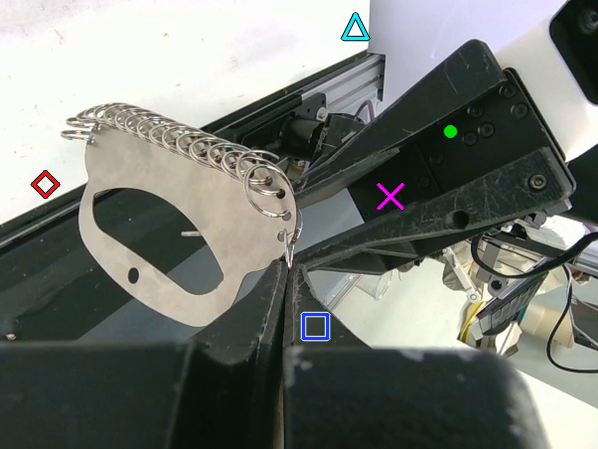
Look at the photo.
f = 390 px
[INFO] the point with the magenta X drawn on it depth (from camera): 21 cm
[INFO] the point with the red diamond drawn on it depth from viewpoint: 35 cm
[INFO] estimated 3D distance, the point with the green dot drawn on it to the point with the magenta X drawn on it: 5 cm
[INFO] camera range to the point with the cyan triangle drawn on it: 65 cm
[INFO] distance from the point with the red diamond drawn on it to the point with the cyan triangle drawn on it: 53 cm
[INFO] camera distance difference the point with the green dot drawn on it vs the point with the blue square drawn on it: 9 cm
